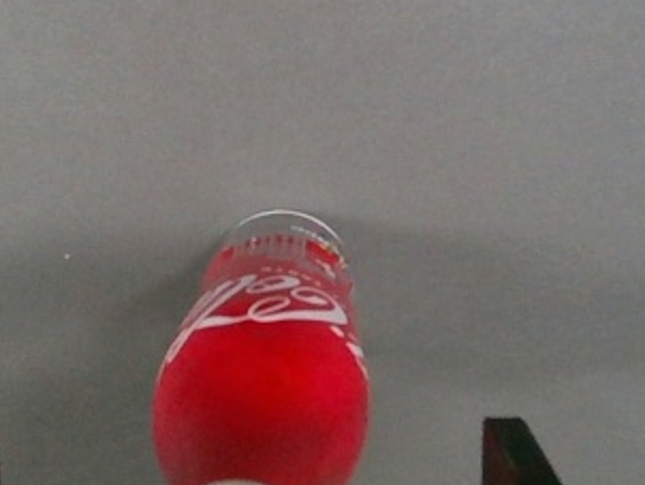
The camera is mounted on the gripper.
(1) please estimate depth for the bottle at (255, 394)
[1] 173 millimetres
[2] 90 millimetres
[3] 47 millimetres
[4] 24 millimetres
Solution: 1
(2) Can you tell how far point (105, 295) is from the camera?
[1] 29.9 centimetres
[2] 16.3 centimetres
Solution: 1
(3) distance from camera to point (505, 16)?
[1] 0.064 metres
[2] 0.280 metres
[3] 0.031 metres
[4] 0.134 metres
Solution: 2
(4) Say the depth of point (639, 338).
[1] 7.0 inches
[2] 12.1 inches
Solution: 2
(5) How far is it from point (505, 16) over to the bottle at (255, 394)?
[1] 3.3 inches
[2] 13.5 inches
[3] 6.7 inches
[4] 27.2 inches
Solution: 3
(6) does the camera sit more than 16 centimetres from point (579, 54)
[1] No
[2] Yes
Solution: 2
